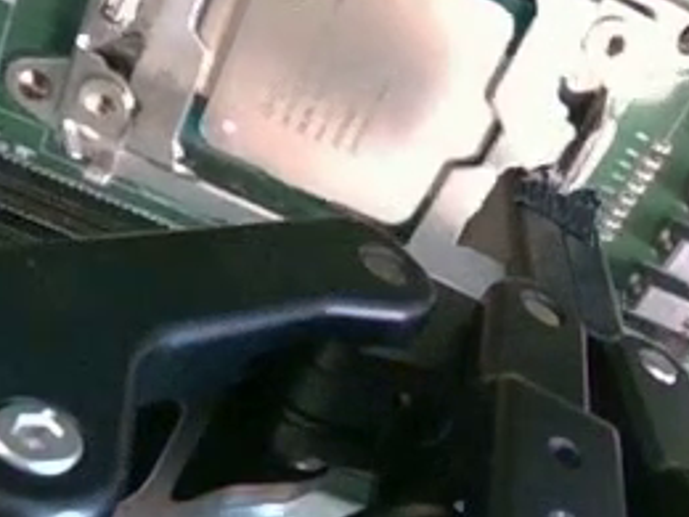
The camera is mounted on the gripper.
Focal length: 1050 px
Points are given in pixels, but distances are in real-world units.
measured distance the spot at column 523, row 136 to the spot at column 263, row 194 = 5 cm
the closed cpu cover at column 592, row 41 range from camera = 16 cm
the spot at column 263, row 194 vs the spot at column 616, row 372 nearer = The spot at column 616, row 372
